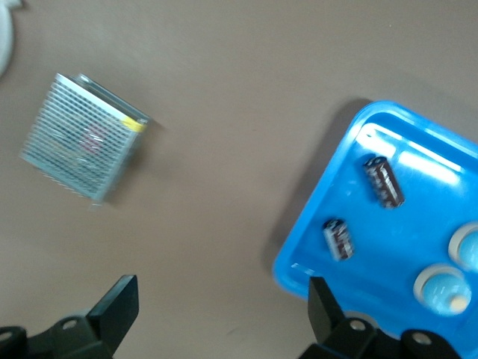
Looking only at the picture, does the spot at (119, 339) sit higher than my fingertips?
No.

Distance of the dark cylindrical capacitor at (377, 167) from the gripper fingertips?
10.0 inches.

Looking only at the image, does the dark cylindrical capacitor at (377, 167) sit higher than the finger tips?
Yes.

